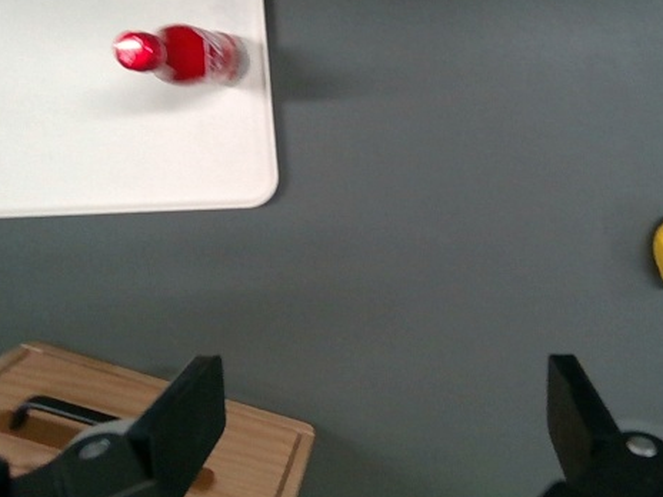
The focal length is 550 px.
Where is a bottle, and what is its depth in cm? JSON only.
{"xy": [180, 53], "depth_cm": 42.3}
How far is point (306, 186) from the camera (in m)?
0.585
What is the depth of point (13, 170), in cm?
58.0
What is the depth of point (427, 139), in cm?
57.8
